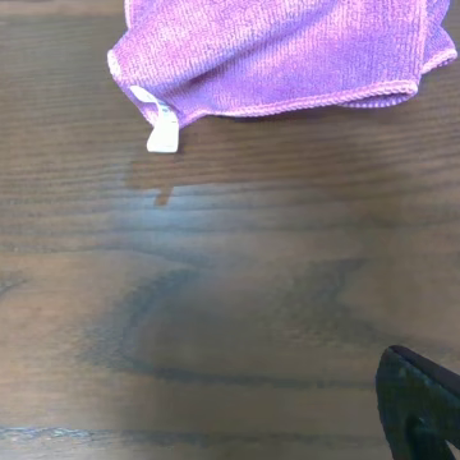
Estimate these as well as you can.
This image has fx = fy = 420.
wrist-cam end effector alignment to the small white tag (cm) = 0.4 to the left / 2.5 up
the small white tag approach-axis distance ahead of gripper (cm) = 13.5
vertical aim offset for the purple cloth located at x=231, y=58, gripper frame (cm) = 6.3 up
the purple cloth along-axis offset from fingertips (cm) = 13.2
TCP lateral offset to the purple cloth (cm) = 2.7 to the right
